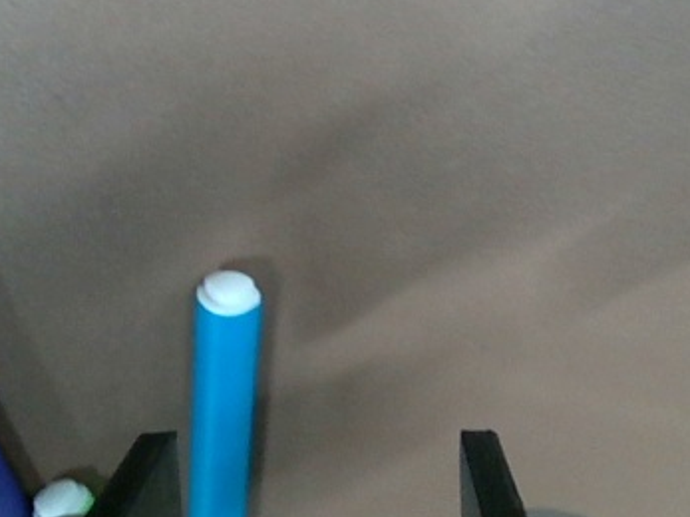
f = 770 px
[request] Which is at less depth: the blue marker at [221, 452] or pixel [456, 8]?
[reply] pixel [456, 8]
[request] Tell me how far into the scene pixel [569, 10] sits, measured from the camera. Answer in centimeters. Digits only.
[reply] 17.1
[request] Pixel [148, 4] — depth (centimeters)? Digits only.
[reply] 16.7
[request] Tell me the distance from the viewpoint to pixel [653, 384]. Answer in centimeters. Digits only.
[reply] 21.8
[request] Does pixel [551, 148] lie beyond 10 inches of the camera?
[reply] nope
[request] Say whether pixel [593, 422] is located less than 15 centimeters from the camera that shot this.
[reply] nope
